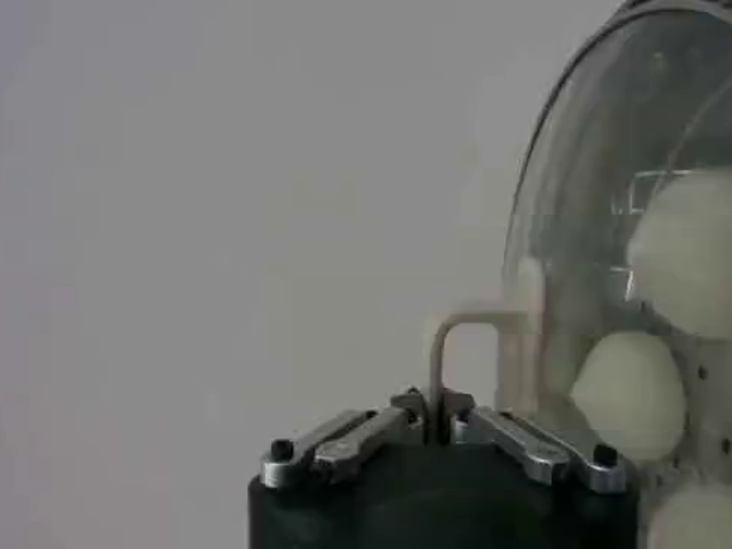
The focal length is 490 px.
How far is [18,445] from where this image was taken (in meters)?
0.534

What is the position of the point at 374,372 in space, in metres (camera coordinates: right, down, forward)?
(0.010, 0.101, 0.513)

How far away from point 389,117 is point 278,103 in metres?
0.106

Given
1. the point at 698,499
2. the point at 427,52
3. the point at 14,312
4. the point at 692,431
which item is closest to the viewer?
the point at 698,499

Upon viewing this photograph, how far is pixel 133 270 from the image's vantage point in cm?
49.5

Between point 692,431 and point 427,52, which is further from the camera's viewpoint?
point 427,52

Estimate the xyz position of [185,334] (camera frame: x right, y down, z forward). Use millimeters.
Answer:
(-179, 60, 509)

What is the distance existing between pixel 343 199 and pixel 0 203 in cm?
32.3

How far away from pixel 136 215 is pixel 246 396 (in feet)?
0.683

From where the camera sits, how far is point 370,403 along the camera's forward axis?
516 millimetres

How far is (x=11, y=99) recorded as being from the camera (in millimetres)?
477

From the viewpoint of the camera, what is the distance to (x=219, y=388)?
522 mm

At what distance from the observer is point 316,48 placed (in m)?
0.464

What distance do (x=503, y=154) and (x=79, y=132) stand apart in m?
0.400

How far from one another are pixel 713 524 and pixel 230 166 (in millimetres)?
450

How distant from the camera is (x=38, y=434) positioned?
531mm

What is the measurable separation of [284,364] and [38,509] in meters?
0.304

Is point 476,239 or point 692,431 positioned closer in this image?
point 692,431

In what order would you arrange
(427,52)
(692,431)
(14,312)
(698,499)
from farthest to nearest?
(14,312)
(427,52)
(692,431)
(698,499)

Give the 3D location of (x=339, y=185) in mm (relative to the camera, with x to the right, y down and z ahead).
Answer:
(-25, -87, 488)

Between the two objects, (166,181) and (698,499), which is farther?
(166,181)

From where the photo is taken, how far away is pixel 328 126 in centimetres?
47.8

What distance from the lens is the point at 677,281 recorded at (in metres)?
0.216
